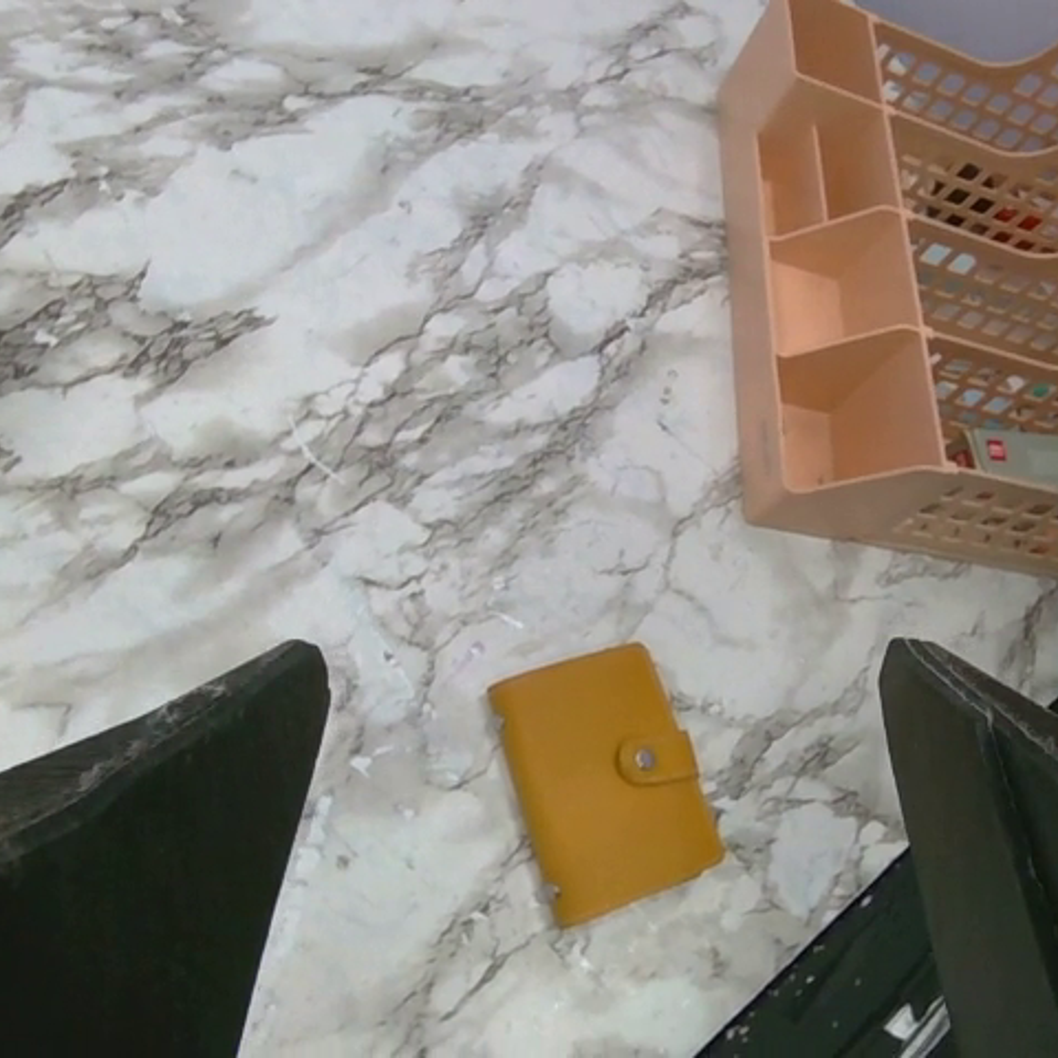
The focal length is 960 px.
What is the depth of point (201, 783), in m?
0.105
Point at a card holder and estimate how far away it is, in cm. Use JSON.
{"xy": [596, 748], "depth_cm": 40.9}
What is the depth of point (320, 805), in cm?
37.1
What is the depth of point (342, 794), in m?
0.376
